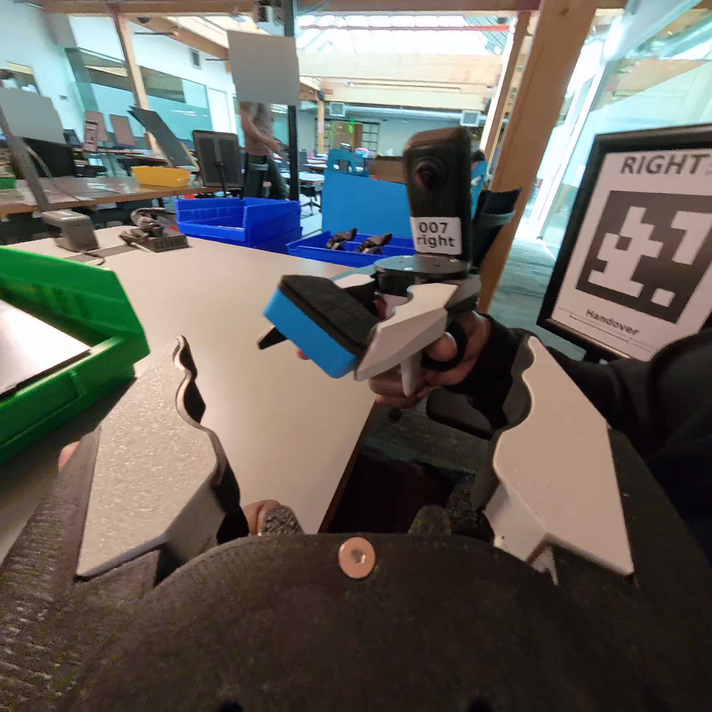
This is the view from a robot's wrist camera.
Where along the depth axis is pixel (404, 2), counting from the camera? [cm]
About 416.7cm
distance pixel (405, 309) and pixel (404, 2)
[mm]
About 6368mm
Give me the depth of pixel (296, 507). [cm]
About 19.8cm
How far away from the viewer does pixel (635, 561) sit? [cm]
About 5.2cm
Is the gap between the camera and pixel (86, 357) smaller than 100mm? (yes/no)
No
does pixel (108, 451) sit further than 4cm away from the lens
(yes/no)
Yes
